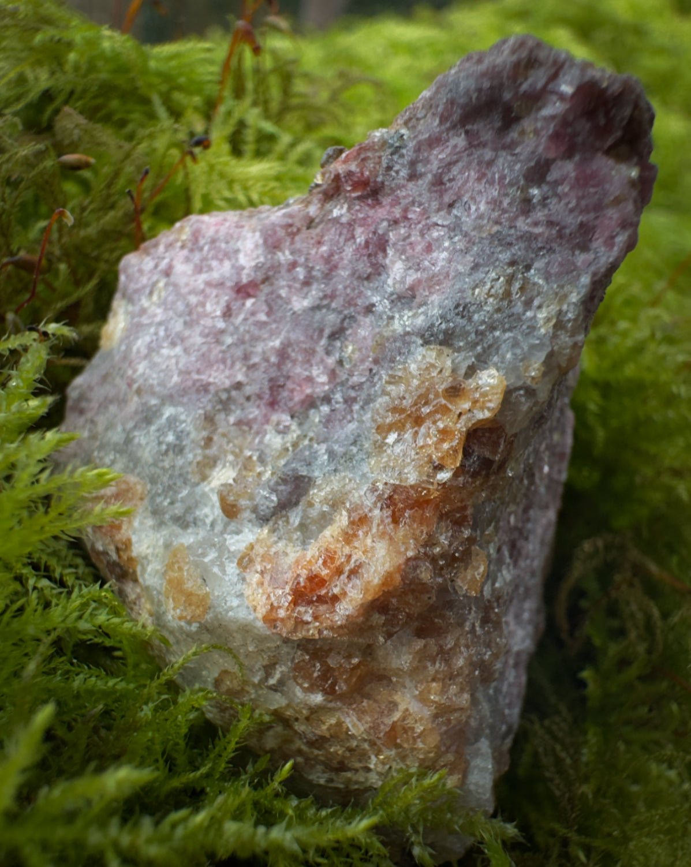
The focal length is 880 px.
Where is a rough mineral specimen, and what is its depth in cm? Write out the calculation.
Location: (372, 416)
Endpoints: (257, 744), (523, 36)
Size in the image = sqrt((523 - 257)^2 + (744 - 36)^2) = 756 px
True size: about 5.8 cm
Depth = focal length * true size / size in the image = 880 * 5.8 / 756 = 6.8 cm
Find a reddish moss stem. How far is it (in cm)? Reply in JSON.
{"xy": [43, 252], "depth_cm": 7.9}
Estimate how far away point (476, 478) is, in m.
0.065
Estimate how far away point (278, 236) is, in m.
0.073
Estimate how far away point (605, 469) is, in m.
0.104
